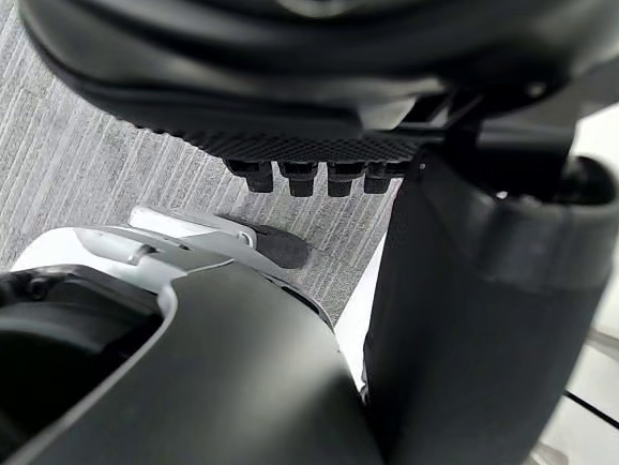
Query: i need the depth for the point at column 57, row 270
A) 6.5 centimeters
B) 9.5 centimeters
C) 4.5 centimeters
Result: B
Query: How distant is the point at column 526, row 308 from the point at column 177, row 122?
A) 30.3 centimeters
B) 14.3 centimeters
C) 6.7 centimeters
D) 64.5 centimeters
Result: C
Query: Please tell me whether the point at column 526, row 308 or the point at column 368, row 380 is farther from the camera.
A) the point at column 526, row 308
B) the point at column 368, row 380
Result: B
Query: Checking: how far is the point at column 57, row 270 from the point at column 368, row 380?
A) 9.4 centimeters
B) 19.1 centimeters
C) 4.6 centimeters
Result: A
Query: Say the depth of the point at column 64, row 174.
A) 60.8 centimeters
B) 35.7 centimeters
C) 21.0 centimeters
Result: A
